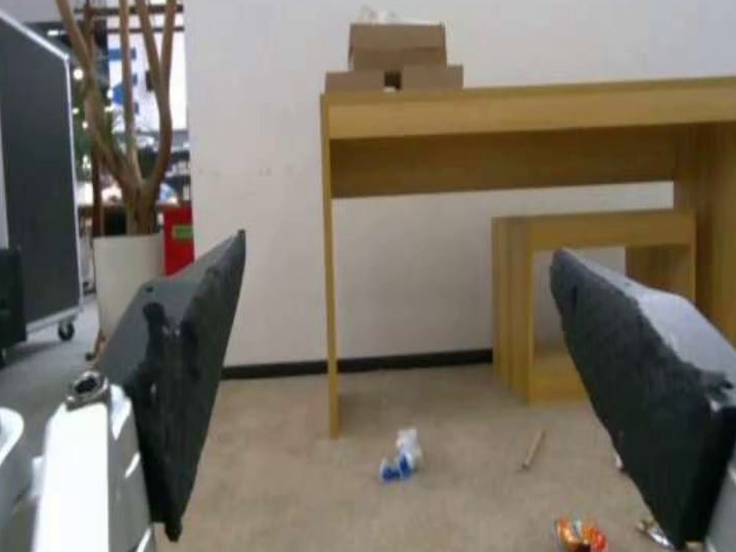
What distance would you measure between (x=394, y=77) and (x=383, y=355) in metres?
0.914

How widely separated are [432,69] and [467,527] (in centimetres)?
94.1

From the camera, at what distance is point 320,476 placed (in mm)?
1251

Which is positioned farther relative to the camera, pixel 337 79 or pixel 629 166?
pixel 629 166

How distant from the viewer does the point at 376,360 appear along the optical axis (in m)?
2.079

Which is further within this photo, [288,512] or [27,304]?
[27,304]

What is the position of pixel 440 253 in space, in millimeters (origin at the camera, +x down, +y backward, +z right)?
(-74, -2090, 300)

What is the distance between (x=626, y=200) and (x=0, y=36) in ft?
9.585

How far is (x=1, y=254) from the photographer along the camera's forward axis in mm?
2022

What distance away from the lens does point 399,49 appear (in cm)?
146.6

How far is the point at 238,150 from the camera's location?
1.992m

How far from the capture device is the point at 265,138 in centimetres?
199.9

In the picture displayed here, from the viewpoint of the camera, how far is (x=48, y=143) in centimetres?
265.2

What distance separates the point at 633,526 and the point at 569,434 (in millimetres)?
418

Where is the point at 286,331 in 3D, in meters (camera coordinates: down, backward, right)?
(0.171, -2.042, -0.337)

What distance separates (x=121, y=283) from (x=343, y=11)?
127.5 cm

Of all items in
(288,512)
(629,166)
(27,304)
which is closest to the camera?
(288,512)

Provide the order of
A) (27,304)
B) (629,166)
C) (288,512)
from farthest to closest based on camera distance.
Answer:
(27,304) > (629,166) > (288,512)

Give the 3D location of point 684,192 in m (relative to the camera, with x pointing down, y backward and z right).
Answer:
(-0.226, -1.809, 1.138)

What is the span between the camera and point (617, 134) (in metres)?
1.778

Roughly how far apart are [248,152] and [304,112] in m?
0.255

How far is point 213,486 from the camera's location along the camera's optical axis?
122.7 cm

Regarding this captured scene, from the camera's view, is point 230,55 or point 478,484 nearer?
point 478,484
